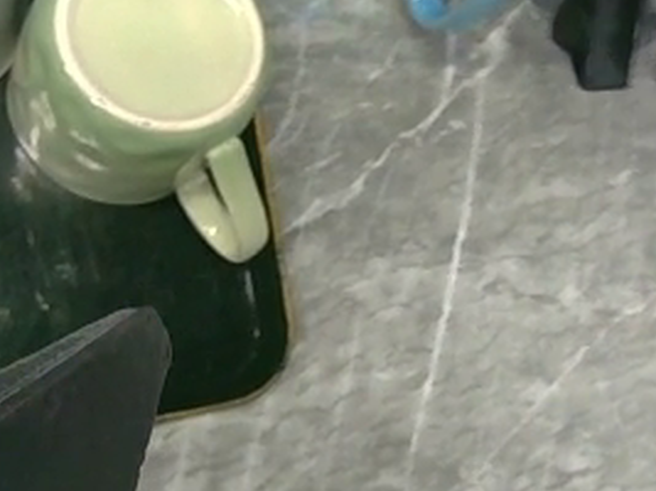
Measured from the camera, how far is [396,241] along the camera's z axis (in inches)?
18.35

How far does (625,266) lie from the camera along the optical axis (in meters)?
0.51

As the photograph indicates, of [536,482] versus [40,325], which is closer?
[40,325]

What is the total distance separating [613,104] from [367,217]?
169 mm

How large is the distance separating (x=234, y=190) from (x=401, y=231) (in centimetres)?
12.1

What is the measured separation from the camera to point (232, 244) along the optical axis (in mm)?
406

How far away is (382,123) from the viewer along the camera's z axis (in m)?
0.47

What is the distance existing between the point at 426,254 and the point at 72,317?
165mm

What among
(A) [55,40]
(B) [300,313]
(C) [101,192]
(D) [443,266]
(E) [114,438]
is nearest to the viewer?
(E) [114,438]

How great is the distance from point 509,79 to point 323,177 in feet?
0.40

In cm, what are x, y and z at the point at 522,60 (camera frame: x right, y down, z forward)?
(10.5, -10.0, 50.9)

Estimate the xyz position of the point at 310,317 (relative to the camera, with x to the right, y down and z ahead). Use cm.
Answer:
(-0.7, 3.3, 44.5)

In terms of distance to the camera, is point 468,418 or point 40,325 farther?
point 468,418

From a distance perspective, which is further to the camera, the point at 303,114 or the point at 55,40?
the point at 303,114

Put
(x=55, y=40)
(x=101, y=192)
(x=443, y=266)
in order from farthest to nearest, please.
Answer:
1. (x=443, y=266)
2. (x=101, y=192)
3. (x=55, y=40)

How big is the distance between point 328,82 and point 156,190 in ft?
0.36

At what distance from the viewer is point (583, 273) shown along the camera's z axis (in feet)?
1.65

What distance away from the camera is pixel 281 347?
0.42 m

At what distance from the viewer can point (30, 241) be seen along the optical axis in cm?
40.5

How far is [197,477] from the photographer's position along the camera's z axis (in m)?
0.42

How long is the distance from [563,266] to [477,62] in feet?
0.38

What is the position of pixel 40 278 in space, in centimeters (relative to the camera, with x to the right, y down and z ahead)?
(-11.3, 1.3, 40.4)

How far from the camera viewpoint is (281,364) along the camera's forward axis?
420mm
